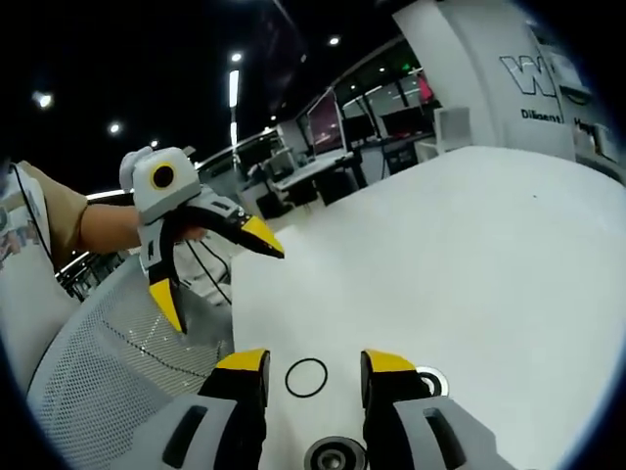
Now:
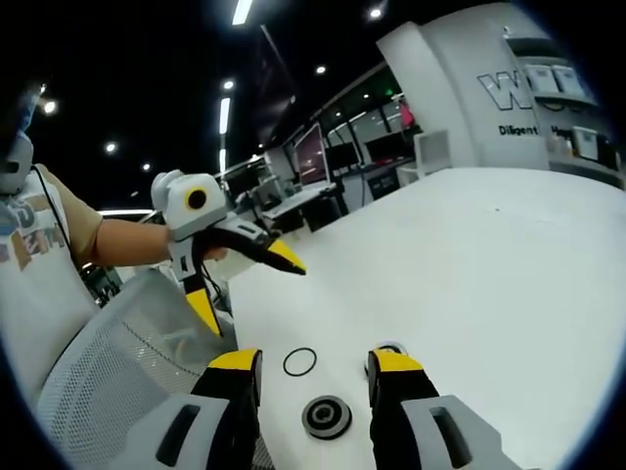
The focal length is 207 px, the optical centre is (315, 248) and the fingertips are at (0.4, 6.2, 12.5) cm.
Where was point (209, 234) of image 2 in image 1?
[182, 213]
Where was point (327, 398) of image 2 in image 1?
[337, 439]
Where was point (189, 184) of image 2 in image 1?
[155, 160]
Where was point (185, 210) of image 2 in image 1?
[151, 189]
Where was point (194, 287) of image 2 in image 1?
[159, 276]
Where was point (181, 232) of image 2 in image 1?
[150, 214]
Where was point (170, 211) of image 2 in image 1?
[136, 192]
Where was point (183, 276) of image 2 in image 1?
[149, 264]
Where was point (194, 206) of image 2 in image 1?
[160, 184]
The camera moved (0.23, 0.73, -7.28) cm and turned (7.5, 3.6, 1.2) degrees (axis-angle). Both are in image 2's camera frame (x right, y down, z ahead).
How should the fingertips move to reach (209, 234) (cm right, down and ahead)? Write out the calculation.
In image 1: (182, 213)
Lens distortion: too large to triangulate
Depth ≈ 23.5 cm
Right of the camera ≈ -13.2 cm
Down from the camera ≈ -1.8 cm
Offset = (right, down, depth) − fingertips = (-13.2, -1.8, 23.5) − (0.4, 6.2, 12.5) = (-13.6, -8.0, 11.0) cm
Is that point where the fingertips would close? no
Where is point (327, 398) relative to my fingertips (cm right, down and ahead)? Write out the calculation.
In image 1: (337, 439)
Lens distortion: too large to triangulate
Depth ≈ 15.0 cm
Right of the camera ≈ 1.0 cm
Down from the camera ≈ 13.4 cm
Offset = (right, down, depth) − fingertips = (1.0, 13.4, 15.0) − (0.4, 6.2, 12.5) = (0.6, 7.2, 2.5) cm
Is that point where the fingertips would close? no
